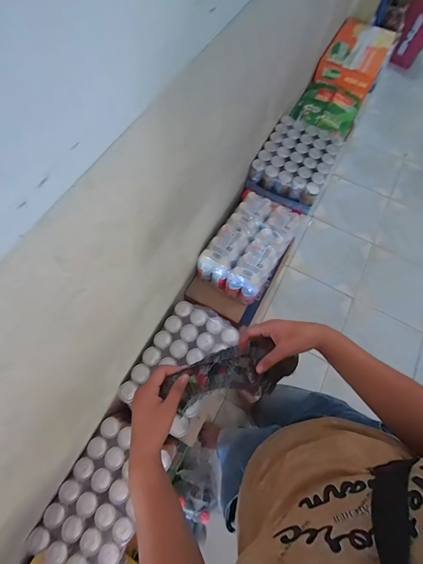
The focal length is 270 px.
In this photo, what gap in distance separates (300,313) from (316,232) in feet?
1.698

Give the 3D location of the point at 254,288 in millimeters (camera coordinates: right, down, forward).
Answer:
(136, 21, 841)

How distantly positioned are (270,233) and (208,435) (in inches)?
36.52

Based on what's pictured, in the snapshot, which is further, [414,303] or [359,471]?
[414,303]

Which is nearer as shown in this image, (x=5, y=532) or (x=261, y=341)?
(x=261, y=341)

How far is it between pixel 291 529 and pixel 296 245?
1590 mm

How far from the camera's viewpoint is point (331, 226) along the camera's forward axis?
5.287 feet

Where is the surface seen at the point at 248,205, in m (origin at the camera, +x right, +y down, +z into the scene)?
(0.129, -0.268, 0.924)

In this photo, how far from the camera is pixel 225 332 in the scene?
0.848 m

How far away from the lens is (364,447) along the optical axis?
0.331m

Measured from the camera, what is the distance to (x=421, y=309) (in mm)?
1558

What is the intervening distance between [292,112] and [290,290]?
35.95 inches

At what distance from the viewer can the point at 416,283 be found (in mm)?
1557

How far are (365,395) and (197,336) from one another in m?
0.514

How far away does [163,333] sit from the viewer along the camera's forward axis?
83.1 centimetres

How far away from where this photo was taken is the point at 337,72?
1.195m

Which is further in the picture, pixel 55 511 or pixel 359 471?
pixel 55 511

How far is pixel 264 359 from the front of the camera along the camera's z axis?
45.4 cm

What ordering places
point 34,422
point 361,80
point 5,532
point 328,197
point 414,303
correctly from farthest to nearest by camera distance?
point 328,197 > point 414,303 > point 361,80 > point 5,532 > point 34,422

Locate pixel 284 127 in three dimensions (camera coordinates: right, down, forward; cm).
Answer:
(27.9, -59.2, 101.0)

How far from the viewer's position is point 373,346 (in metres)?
1.428

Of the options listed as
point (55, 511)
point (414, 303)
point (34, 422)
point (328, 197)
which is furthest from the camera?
point (328, 197)

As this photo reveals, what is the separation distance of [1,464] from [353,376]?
552 mm
